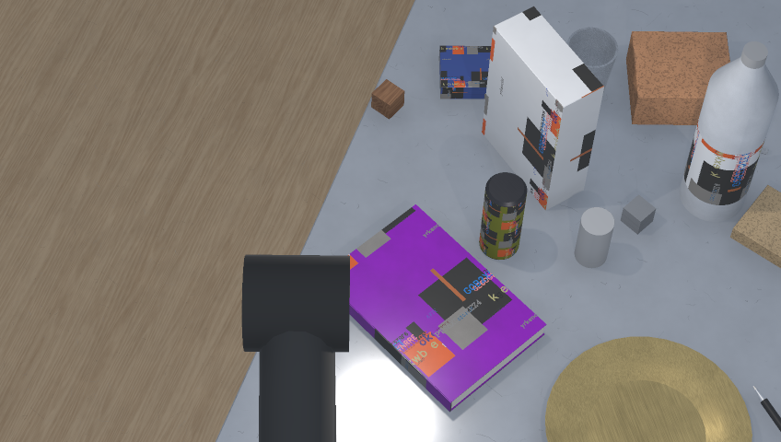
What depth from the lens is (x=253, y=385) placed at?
2.293 m

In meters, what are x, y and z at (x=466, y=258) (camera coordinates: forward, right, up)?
(2.373, 0.099, -0.049)

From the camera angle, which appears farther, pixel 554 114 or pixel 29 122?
pixel 29 122

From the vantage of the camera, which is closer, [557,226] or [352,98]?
[557,226]

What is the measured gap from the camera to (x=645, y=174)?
248.3 cm

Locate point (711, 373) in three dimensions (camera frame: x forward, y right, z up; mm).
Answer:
(2297, 404, -192)

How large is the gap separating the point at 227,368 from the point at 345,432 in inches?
43.67

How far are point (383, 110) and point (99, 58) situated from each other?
1.357 meters

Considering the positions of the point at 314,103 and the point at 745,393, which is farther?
the point at 314,103

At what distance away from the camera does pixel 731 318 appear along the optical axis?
2.362 metres

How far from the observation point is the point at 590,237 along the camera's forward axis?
92.09 inches

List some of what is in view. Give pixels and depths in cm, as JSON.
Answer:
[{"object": "block", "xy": [637, 214], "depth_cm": 241.0}, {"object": "box", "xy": [463, 72], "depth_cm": 253.7}]

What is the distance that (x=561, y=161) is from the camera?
2.362 meters

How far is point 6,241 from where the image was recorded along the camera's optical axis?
3482mm

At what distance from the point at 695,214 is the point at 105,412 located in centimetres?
130.0

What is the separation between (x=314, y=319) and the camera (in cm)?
145.3

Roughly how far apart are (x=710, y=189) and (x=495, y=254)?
29.3cm

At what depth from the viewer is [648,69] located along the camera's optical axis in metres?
2.501
